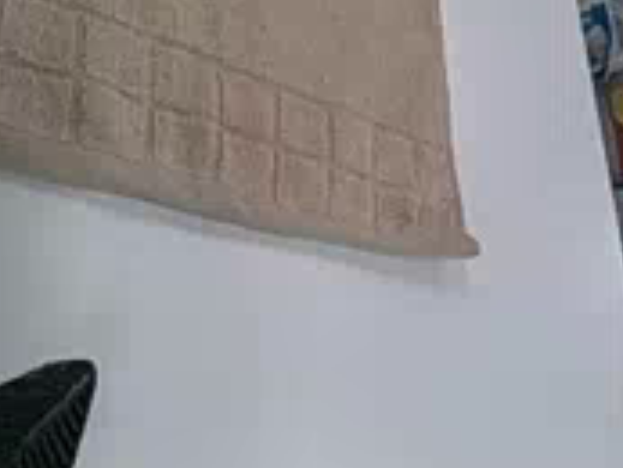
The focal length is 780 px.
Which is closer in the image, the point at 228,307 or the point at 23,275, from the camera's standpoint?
the point at 23,275

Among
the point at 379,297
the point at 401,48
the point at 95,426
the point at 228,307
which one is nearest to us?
the point at 95,426

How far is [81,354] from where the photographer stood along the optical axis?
0.273 m

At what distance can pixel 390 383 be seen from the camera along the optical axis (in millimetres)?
353

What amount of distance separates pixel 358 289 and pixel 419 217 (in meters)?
0.057

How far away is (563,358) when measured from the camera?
0.436m

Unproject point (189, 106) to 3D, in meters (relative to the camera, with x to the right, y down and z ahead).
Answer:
(-0.049, -0.053, 0.327)

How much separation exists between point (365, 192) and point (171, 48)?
0.368ft

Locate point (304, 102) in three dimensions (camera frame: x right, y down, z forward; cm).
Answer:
(-0.3, -6.3, 36.9)

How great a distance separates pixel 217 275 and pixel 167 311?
0.027m

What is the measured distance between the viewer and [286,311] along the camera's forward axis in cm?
32.9

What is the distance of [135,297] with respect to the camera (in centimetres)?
29.1

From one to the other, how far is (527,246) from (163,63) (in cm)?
23.6

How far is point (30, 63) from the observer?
0.943 ft

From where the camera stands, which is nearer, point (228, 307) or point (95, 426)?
point (95, 426)

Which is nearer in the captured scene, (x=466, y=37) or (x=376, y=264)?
(x=376, y=264)

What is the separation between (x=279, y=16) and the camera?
37.7 centimetres

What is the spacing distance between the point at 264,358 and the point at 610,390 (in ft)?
0.794

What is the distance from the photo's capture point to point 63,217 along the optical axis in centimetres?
28.3

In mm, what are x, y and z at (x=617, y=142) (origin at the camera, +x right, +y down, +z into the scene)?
(957, -285, 2338)

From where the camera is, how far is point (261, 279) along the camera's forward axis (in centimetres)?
32.6

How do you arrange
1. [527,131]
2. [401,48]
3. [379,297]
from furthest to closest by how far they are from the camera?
[527,131], [401,48], [379,297]

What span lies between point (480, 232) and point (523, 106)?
0.377 feet
